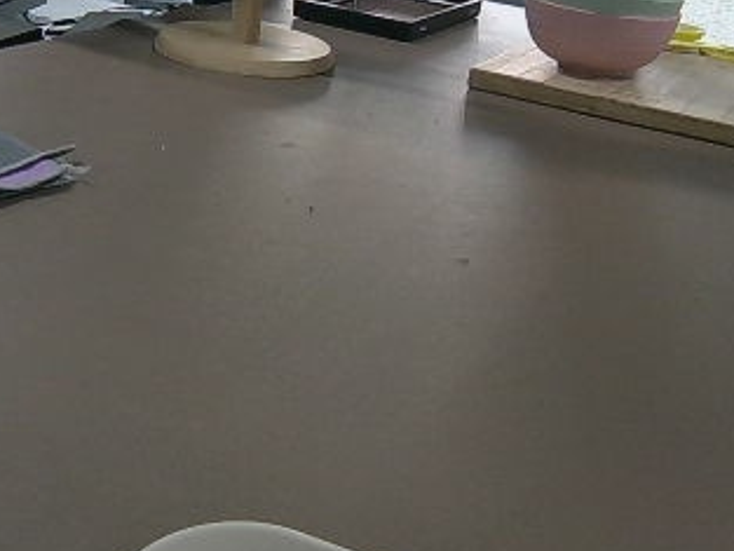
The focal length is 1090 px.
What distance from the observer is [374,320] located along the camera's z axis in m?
0.479

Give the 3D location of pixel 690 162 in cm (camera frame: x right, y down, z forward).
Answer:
(22.6, -7.9, 75.8)

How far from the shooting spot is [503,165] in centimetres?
70.4

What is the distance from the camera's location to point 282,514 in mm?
346

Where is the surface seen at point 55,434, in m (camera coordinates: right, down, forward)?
(-0.105, 0.053, 0.372)

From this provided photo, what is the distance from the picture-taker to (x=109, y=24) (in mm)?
948

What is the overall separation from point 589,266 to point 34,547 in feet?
1.093

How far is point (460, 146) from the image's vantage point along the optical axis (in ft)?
2.401

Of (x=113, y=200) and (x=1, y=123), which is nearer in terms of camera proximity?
(x=113, y=200)

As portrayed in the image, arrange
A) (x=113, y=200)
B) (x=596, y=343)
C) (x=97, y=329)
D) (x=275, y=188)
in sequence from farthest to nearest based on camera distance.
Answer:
(x=275, y=188)
(x=113, y=200)
(x=596, y=343)
(x=97, y=329)

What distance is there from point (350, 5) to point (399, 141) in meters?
0.443

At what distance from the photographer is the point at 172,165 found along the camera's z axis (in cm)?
63.3

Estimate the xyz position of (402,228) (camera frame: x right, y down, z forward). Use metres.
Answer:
(0.019, -0.025, 0.583)

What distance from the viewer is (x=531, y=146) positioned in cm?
75.1

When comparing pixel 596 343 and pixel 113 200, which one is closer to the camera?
pixel 596 343

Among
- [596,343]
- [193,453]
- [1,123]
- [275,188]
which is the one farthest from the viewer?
[1,123]

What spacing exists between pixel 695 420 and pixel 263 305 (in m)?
0.186

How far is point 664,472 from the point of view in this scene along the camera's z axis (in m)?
0.393

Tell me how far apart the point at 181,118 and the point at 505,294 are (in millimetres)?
301

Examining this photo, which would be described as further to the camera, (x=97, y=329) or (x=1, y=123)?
(x=1, y=123)

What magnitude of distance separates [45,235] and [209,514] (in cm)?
22.7

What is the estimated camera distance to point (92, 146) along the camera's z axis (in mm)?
647

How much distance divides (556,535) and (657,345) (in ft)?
0.523
